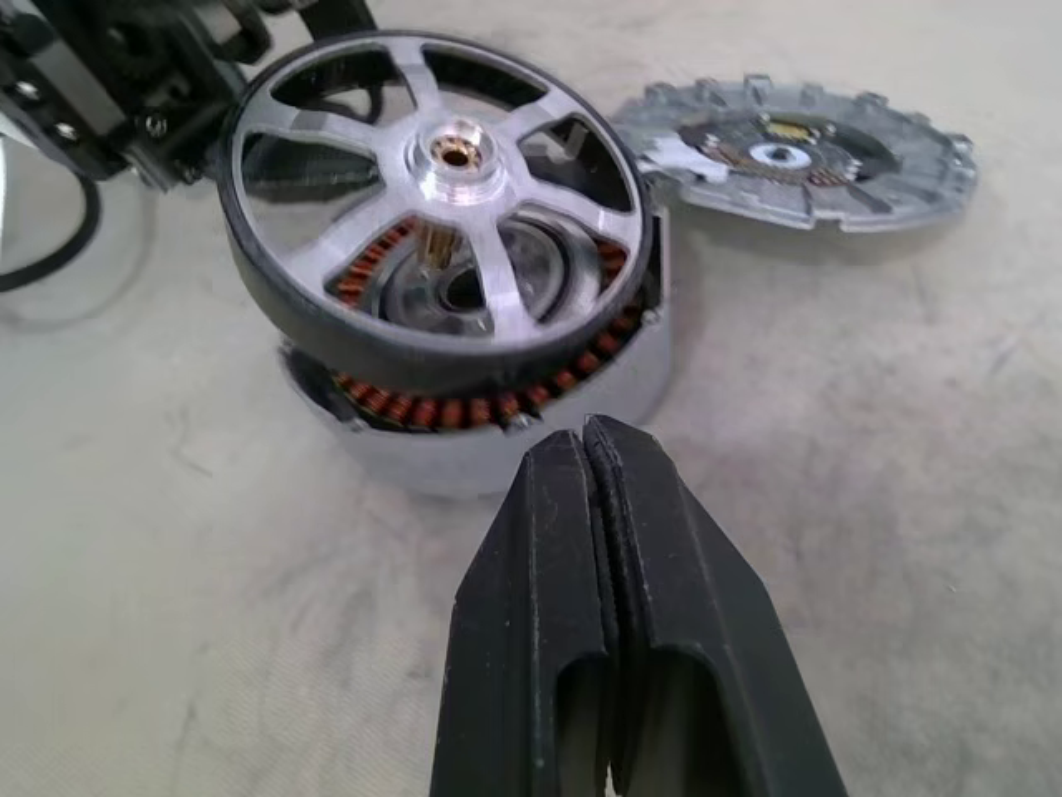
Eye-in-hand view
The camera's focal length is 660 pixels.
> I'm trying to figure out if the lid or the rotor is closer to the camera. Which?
rotor
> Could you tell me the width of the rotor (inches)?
3.3
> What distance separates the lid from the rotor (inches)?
4.2
